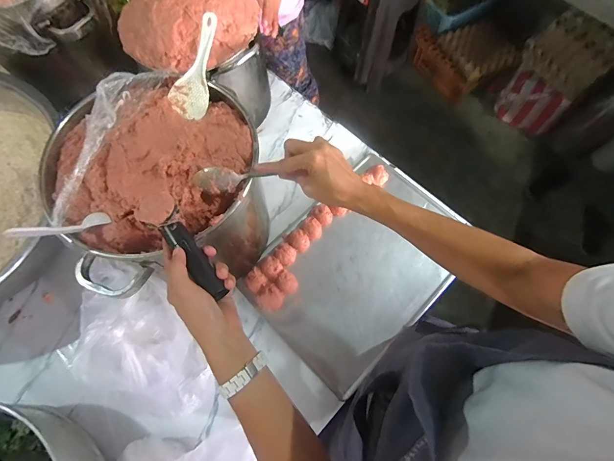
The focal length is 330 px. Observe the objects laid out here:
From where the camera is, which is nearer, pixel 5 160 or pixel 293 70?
pixel 5 160

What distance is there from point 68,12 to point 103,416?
79.9 cm

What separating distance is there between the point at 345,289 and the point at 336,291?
0.02m

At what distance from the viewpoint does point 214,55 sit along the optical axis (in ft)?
1.97

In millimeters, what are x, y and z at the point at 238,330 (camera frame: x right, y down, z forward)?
(-76, 111, 362)

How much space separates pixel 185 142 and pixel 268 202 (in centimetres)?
32.5

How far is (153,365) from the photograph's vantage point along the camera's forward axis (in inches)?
21.84

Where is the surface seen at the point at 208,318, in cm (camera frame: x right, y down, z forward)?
(-10.4, 9.2, 34.1)

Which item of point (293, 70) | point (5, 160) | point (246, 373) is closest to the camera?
point (246, 373)

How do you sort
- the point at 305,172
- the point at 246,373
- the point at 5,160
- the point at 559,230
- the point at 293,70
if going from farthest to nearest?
the point at 559,230
the point at 293,70
the point at 5,160
the point at 305,172
the point at 246,373

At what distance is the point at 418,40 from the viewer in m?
1.72

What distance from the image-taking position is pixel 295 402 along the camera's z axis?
0.64 m

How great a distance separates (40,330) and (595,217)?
208.2 centimetres

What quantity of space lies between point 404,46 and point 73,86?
1.59 meters

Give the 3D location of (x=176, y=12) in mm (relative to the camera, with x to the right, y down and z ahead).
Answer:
(-232, -385, 576)

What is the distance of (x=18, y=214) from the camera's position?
65.2cm

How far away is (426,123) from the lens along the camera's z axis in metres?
1.63

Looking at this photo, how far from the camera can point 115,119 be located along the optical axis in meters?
0.48

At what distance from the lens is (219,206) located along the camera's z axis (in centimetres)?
48.3

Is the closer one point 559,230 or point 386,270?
point 386,270

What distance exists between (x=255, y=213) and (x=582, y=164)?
166.0 cm

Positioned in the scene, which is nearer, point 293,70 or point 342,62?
point 293,70

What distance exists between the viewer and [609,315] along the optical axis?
24.5 cm
